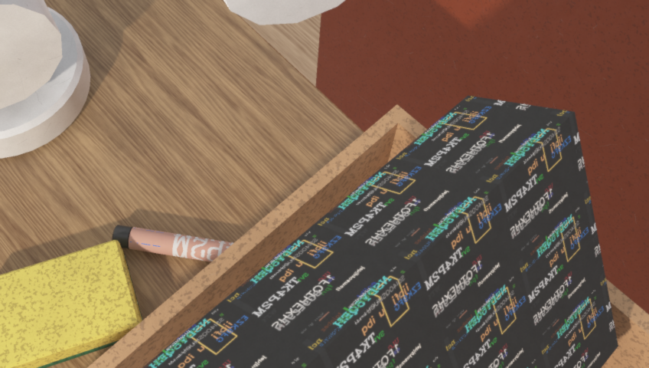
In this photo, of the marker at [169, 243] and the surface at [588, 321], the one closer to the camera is the surface at [588, 321].
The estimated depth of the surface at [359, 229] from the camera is 0.343 metres.
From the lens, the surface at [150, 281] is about 0.574 metres away.
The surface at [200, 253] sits 0.571 metres from the camera.
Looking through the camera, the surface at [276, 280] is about 0.331 metres away.
